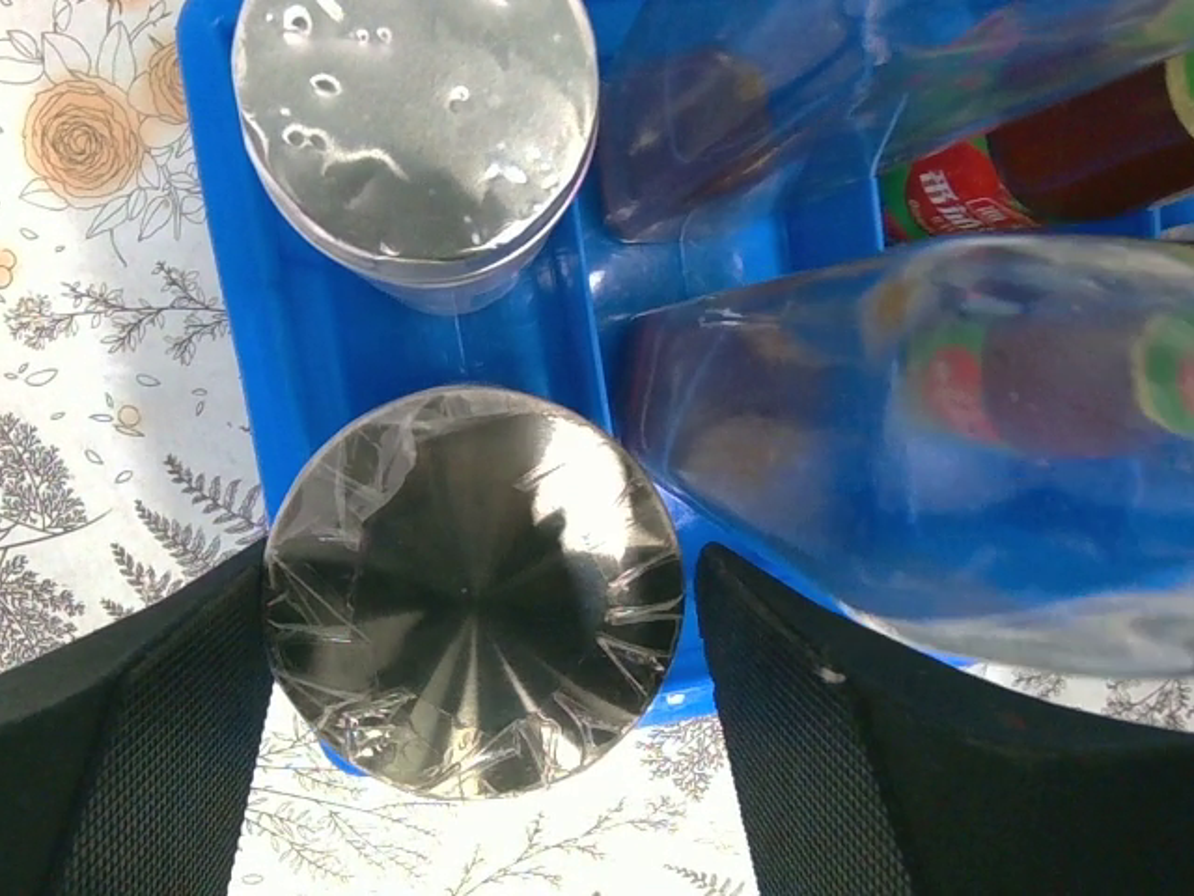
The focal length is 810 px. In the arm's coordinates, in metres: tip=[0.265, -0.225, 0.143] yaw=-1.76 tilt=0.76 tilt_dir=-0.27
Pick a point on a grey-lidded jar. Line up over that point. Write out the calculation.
Grey-lidded jar: at (418, 101)
Spot straight below the gripper: (495, 557)
Error right in the picture ~ -0.013 m
Error up in the picture ~ 0.075 m
Picture right, in the arm's axes = (cos(yaw), sin(yaw)) = (cos(-1.76), sin(-1.76)) = (-0.188, -0.982)
Picture up, in the arm's axes = (-sin(yaw), cos(yaw)) = (0.982, -0.188)
Move = error right * picture right + error up * picture up = -0.013 * (-0.188, -0.982) + 0.075 * (0.982, -0.188) = (0.076, -0.001) m
Target = tip + move = (0.265, -0.225) + (0.076, -0.001) = (0.341, -0.226) m
Distance to move = sqrt(0.076**2 + (-0.001)**2) = 0.076 m
Already lined up (within 0.02 m)? 0.076 >= 0.02, so no
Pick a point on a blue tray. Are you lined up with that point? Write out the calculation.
Blue tray: at (577, 303)
Spot straight below the gripper: (495, 557)
Error right in the picture ~ 0.028 m
Error up in the picture ~ 0.053 m
Picture right, in the arm's axes = (cos(yaw), sin(yaw)) = (cos(-1.76), sin(-1.76)) = (-0.188, -0.982)
Picture up, in the arm's axes = (-sin(yaw), cos(yaw)) = (0.982, -0.188)
Move = error right * picture right + error up * picture up = 0.028 * (-0.188, -0.982) + 0.053 * (0.982, -0.188) = (0.047, -0.037) m
Target = tip + move = (0.265, -0.225) + (0.047, -0.037) = (0.312, -0.262) m
Distance to move = sqrt(0.047**2 + (-0.037)**2) = 0.060 m
Lined up (within 0.02 m)? 0.060 >= 0.02, so no
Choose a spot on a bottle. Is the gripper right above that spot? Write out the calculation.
Bottle: at (1187, 122)
Spot straight below the gripper: (495, 557)
Error right in the picture ~ 0.132 m
Error up in the picture ~ 0.081 m
Picture right, in the arm's axes = (cos(yaw), sin(yaw)) = (cos(-1.76), sin(-1.76)) = (-0.188, -0.982)
Picture up, in the arm's axes = (-sin(yaw), cos(yaw)) = (0.982, -0.188)
Move = error right * picture right + error up * picture up = 0.132 * (-0.188, -0.982) + 0.081 * (0.982, -0.188) = (0.055, -0.145) m
Target = tip + move = (0.265, -0.225) + (0.055, -0.145) = (0.320, -0.370) m
Distance to move = sqrt(0.055**2 + (-0.145)**2) = 0.155 m
Lined up (within 0.02 m)? 0.155 >= 0.02, so no
